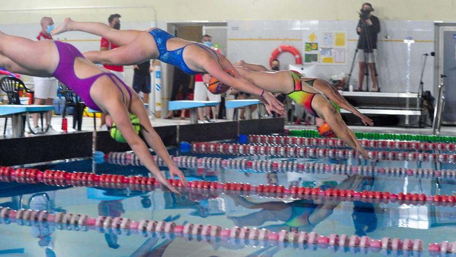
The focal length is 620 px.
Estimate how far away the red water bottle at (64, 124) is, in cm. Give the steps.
Endpoints: (64, 116), (64, 132)
Real size ≈ 25.3 cm
Size in the image = 132 - 116 = 16 px
Distance = focal length * real size / size in the image = 620 * 25.3 / 16 = 980.4 cm
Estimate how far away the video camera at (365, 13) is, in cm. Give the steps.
Endpoints: (359, 15), (373, 15)
Real size ≈ 31.9 cm
Size in the image = 373 - 359 = 14 px
Distance = focal length * real size / size in the image = 620 * 31.9 / 14 = 1412.7 cm
